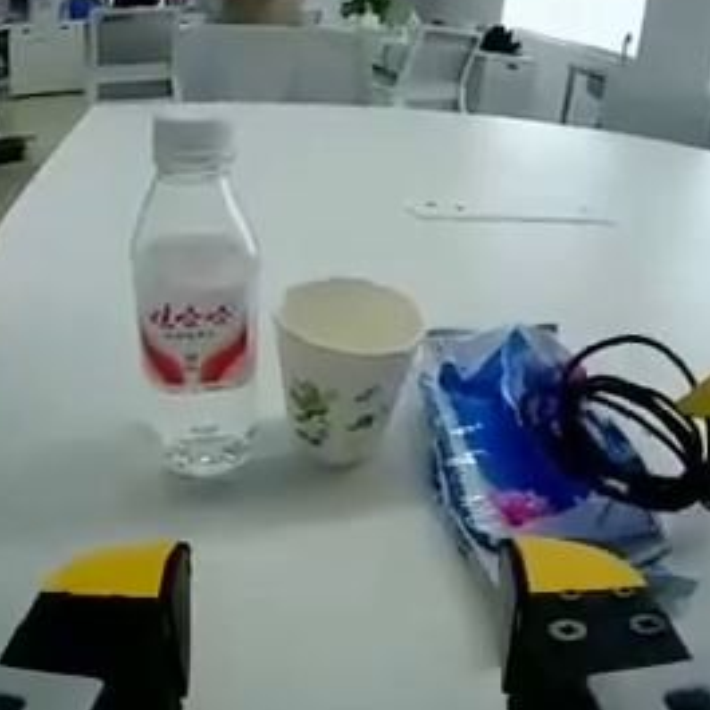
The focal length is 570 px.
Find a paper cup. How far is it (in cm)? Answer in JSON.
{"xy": [363, 363], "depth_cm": 24.7}
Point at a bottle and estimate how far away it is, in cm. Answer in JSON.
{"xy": [196, 250], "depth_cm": 21.4}
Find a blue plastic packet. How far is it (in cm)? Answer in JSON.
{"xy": [499, 483], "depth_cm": 26.2}
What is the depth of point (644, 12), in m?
2.723
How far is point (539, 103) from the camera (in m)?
3.606
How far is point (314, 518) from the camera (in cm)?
25.8
